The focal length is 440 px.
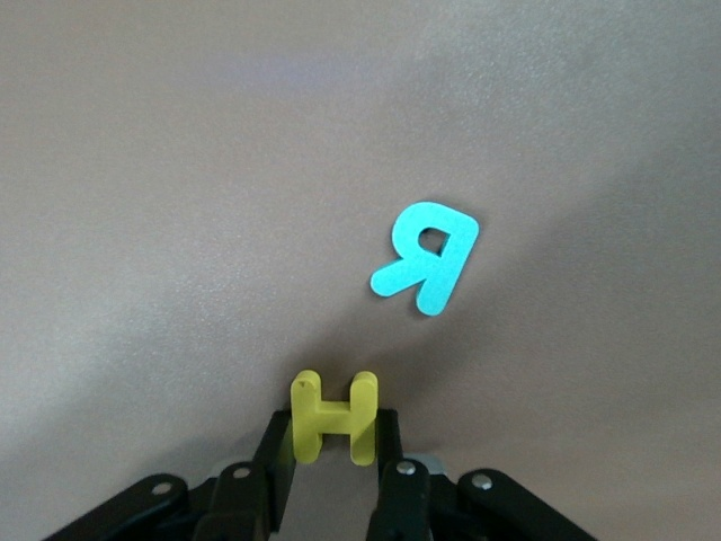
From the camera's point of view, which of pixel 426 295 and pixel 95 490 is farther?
pixel 95 490

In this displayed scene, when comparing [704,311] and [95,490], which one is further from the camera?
[95,490]

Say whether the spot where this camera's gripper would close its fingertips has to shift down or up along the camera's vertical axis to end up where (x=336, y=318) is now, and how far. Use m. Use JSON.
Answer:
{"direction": "up", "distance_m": 0.044}

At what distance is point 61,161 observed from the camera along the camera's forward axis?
15.1cm

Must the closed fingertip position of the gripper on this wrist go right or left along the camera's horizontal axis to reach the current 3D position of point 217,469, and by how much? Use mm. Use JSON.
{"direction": "left", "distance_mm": 43}

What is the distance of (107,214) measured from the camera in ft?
0.500

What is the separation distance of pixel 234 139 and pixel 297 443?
105 mm

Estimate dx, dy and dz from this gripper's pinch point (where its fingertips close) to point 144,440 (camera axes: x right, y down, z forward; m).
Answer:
(-0.073, 0.004, 0.001)

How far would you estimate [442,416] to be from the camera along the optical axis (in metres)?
0.153

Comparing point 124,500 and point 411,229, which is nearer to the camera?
point 124,500

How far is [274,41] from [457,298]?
103mm

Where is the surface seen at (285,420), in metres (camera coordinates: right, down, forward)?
(-0.026, 0.051, 0.148)

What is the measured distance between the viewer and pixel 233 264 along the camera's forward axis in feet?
0.497

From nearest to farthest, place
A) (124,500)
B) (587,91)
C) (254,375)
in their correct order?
(124,500) < (587,91) < (254,375)

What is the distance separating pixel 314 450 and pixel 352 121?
0.111 meters

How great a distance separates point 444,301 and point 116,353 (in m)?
0.121

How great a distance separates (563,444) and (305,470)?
93mm

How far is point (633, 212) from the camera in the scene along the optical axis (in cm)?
13.8

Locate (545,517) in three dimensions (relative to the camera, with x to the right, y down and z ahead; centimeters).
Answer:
(4.0, 5.4, 9.5)

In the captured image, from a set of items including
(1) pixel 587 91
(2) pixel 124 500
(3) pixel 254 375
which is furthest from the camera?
(3) pixel 254 375

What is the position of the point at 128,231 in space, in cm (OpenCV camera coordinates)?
(-8.3, -1.4, 15.3)

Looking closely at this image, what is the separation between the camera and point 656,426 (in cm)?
14.8

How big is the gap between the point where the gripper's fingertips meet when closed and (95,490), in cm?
9.9

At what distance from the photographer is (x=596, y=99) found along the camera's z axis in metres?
0.134

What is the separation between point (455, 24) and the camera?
0.134m

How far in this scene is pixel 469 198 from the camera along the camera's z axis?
5.58 inches

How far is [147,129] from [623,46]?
0.154m
